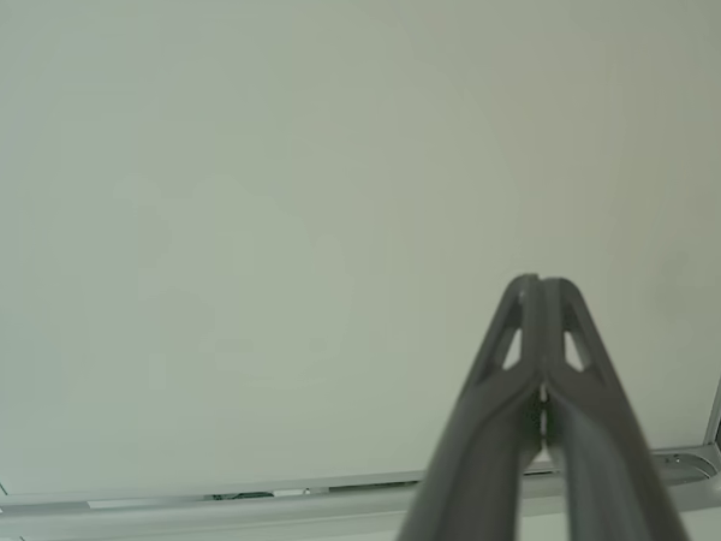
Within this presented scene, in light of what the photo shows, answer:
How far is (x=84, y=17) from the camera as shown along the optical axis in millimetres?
689

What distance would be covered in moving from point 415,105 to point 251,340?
0.411 m

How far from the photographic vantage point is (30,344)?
3.085ft

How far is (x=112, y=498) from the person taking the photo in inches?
43.39

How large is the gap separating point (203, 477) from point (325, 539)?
0.268 m

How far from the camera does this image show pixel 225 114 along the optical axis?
727mm

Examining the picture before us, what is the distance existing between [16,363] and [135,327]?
18.7cm

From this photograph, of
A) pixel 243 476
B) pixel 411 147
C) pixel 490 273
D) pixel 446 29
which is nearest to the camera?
pixel 446 29

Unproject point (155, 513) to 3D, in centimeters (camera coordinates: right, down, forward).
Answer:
(-28.6, 35.2, 96.8)

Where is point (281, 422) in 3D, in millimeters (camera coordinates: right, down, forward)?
(-112, 232, 971)

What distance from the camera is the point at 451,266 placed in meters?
0.796

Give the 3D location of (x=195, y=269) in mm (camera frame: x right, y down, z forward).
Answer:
(-204, -2, 842)

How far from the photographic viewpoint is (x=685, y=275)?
0.755 metres

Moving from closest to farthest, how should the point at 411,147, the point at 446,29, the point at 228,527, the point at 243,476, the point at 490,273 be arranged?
the point at 446,29, the point at 411,147, the point at 490,273, the point at 228,527, the point at 243,476

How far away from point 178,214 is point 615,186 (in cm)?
54.7

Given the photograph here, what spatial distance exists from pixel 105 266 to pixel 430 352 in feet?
1.433

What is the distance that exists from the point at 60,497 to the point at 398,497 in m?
0.560

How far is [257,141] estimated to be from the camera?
739 mm

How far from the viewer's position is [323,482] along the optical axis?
1031mm

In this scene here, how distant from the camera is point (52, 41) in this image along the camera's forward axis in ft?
2.338

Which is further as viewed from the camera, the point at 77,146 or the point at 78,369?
the point at 78,369

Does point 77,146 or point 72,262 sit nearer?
point 77,146

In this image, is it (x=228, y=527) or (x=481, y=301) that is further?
(x=228, y=527)
